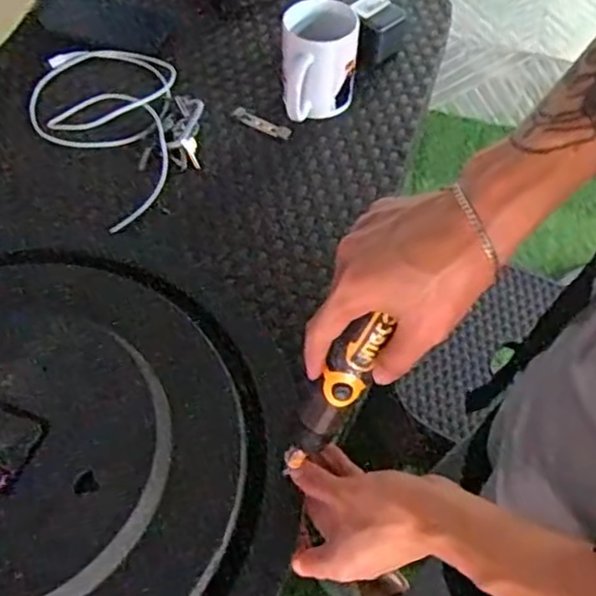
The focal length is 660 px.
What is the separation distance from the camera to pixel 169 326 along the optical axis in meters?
0.573

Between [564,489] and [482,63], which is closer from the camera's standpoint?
[564,489]

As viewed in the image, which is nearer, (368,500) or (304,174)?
(368,500)

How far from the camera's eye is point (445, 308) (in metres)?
0.365

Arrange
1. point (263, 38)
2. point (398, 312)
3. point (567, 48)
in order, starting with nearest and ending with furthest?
point (398, 312) → point (263, 38) → point (567, 48)

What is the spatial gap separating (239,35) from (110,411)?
1.718 feet

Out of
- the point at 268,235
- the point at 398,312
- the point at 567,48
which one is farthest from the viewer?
the point at 567,48

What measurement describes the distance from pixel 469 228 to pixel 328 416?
16.0 cm

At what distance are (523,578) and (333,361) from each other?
162 millimetres

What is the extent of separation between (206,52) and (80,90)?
15.6cm

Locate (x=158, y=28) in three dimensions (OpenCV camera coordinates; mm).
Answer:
(-170, -327, 807)

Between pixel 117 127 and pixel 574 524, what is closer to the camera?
pixel 574 524

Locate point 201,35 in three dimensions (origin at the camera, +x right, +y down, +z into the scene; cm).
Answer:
(-11.7, -32.0, 81.2)

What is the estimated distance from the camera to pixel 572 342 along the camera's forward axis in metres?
0.451

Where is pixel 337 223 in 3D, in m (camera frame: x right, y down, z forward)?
(0.040, -0.075, 0.672)

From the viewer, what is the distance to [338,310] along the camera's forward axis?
37.9 cm

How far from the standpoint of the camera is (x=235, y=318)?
23.43 inches

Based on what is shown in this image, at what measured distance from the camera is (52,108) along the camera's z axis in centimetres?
73.7

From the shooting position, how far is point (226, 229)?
2.155ft

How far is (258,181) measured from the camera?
0.704 meters

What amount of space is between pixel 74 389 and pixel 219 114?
373mm

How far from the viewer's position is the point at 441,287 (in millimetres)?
359

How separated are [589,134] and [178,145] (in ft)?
1.546
